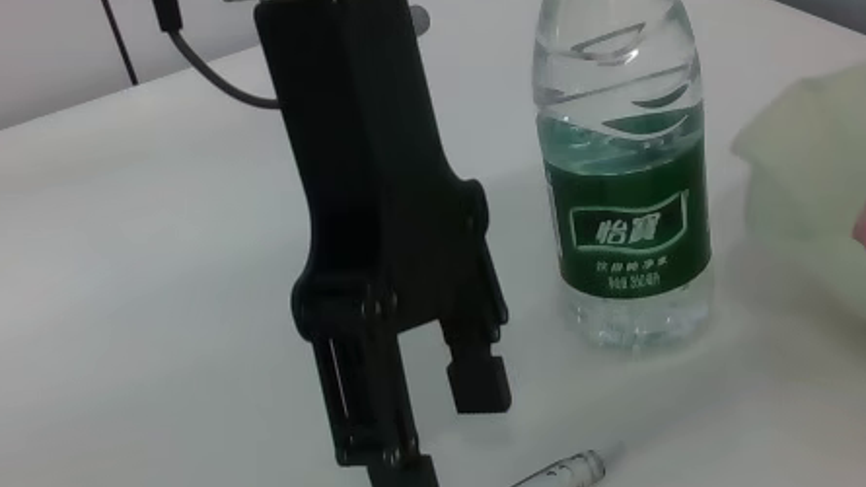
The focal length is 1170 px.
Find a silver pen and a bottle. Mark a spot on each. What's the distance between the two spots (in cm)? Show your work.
Silver pen: pixel (580, 472), depth ≈ 40.5 cm
Bottle: pixel (619, 94), depth ≈ 40.7 cm
Difference in the image plane ≈ 13.1 cm
Depth difference = 40.7 - 40.5 = 0.2 cm
Straight-line distance = sqrt(difference in the image plane^2 + depth difference^2) = sqrt(13.1^2 + 0.2^2) = 13.1 cm
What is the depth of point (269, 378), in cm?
50.5
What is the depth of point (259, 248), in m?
0.61
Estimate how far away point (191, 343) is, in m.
0.54
